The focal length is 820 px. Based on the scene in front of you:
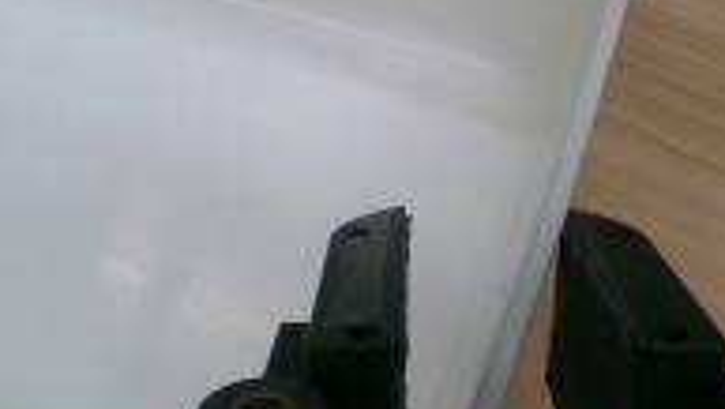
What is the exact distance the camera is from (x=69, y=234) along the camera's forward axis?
0.693 feet

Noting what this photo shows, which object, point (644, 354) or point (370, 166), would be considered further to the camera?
point (370, 166)

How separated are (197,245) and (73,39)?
3.39 inches

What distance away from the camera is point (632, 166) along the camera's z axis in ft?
0.737

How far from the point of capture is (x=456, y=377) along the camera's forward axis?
184 mm

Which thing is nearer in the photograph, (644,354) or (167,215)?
(644,354)

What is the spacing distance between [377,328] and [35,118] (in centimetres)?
18.4

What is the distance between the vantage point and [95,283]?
0.203m

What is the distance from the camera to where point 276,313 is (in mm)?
197

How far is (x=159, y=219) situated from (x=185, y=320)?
31 mm

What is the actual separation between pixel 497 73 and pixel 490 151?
0.081 ft

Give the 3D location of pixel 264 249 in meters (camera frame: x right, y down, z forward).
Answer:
(-0.024, 0.012, 0.208)

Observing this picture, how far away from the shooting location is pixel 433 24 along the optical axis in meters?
0.237

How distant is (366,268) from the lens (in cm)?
9.0

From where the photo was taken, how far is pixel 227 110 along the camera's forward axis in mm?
234

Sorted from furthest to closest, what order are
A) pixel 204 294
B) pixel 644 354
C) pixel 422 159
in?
pixel 422 159 > pixel 204 294 > pixel 644 354

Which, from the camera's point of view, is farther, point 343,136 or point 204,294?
point 343,136

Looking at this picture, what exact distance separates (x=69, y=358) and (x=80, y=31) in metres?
0.109

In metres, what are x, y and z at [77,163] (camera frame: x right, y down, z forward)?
(-0.076, -0.011, 0.224)

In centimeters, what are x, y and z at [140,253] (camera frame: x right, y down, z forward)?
(-5.5, 1.2, 20.8)

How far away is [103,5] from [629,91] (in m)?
0.163

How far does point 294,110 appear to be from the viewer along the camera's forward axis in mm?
234

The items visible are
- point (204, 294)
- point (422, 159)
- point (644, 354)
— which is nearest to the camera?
point (644, 354)
